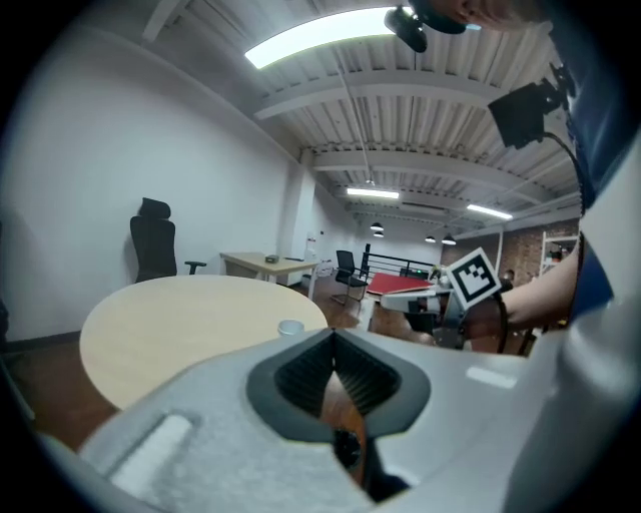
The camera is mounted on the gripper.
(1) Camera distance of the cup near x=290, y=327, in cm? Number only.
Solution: 36
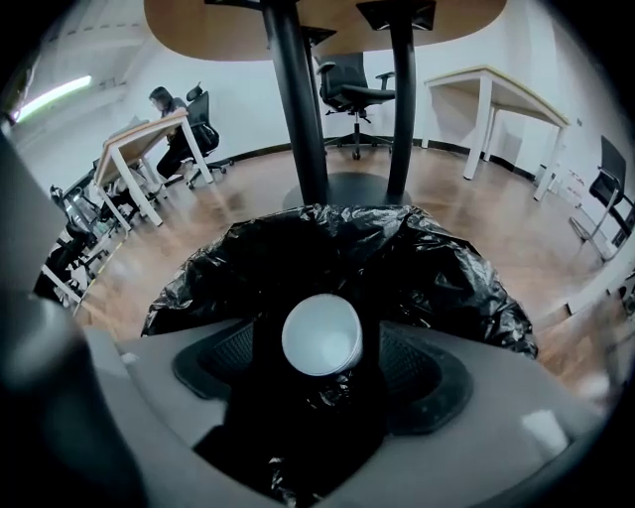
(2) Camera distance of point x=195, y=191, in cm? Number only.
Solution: 107
